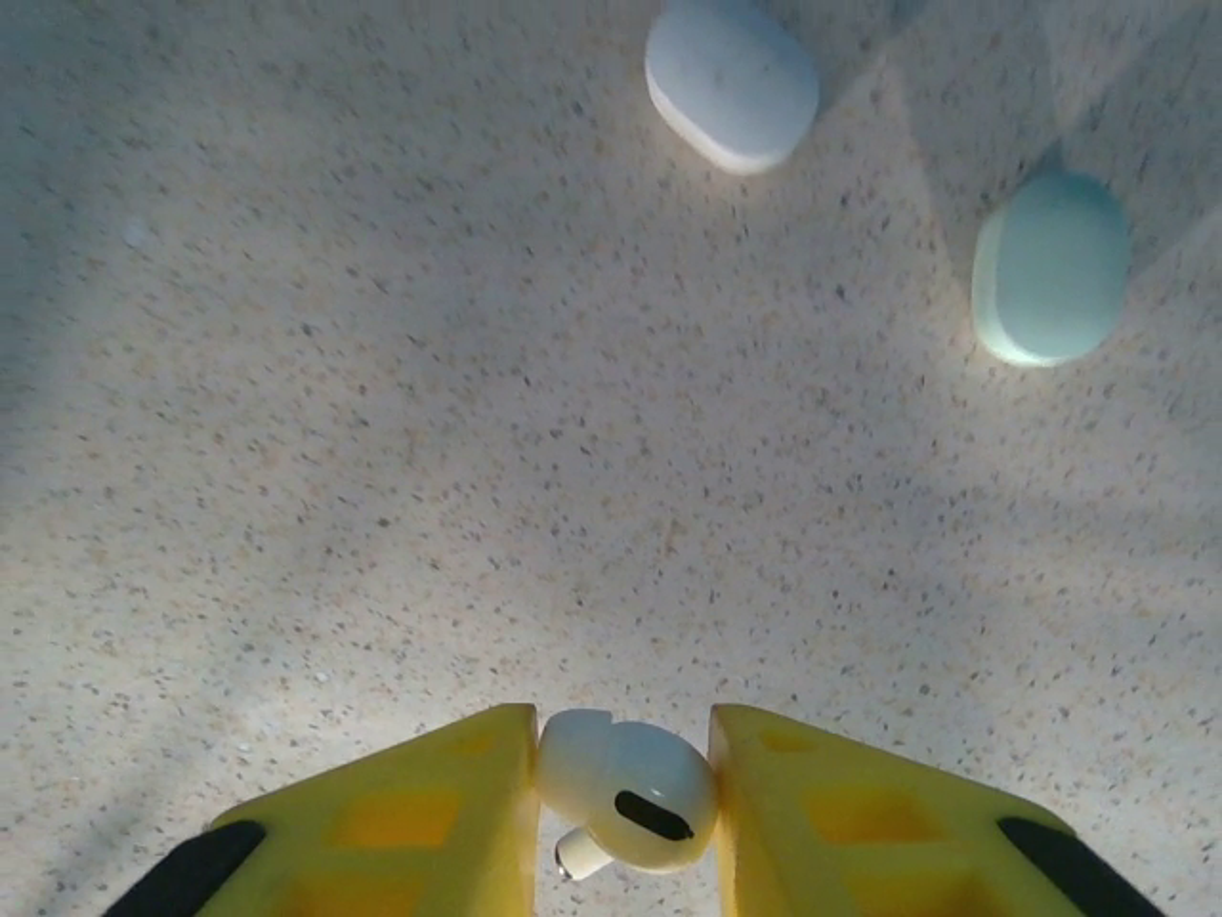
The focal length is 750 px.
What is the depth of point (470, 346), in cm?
26.6
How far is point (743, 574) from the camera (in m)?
0.267
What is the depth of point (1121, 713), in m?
0.264
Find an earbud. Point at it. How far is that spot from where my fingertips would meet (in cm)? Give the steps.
Where the fingertips would meet: pixel (624, 744), depth ≈ 9.3 cm
Earbud: pixel (615, 770), depth ≈ 8.6 cm
Ahead = object depth − fingertip depth = 8.6 − 9.3 = -0.7 cm
Right of the fingertips ≈ -0.1 cm
Down from the fingertips ≈ 0.0 cm
Total distance = √(ahead² + right² + down²) = √((-0.7)² + (-0.1)² + 0.0²) = 0.7 cm
